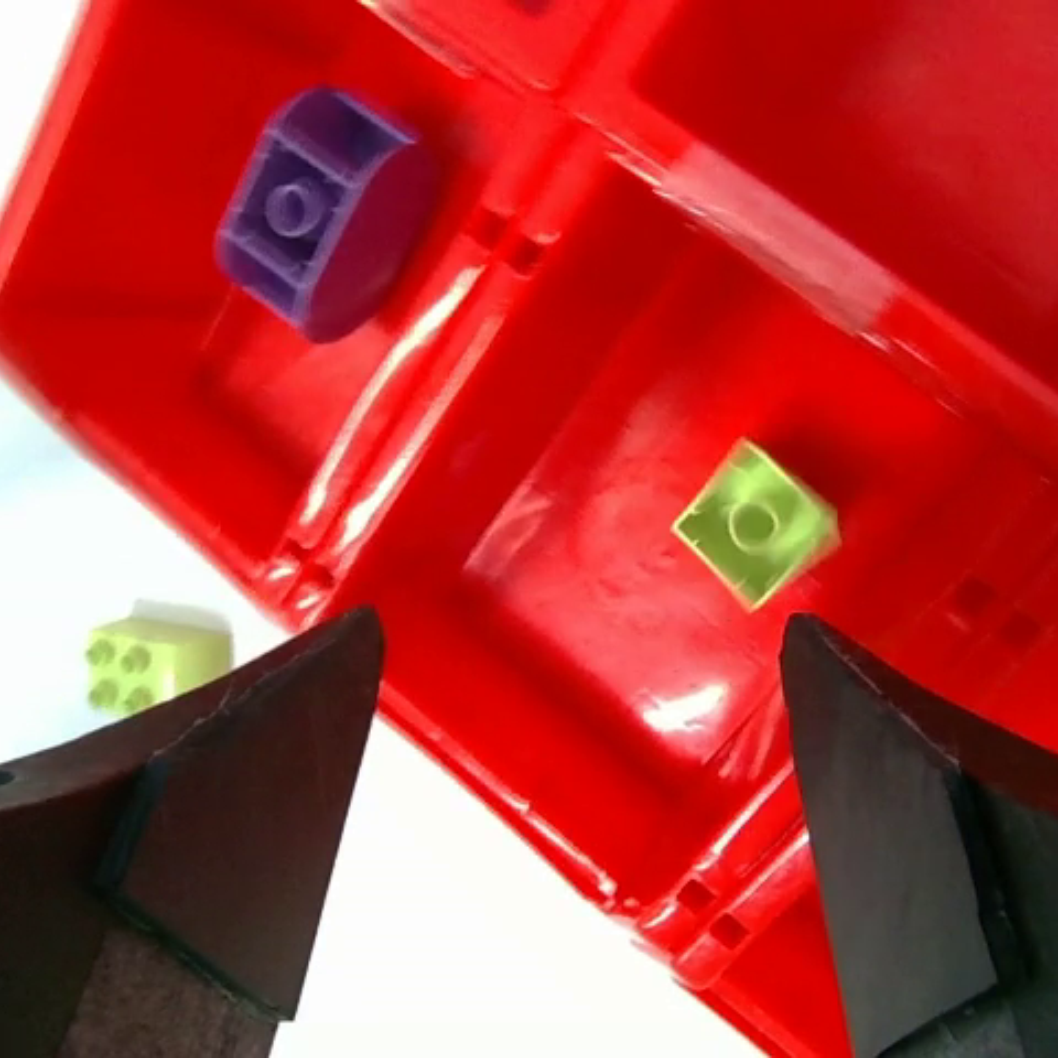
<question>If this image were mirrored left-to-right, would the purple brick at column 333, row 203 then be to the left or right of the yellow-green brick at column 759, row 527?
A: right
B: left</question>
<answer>A: right</answer>
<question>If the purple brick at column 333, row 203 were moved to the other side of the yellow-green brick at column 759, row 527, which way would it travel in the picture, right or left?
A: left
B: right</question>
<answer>B: right</answer>
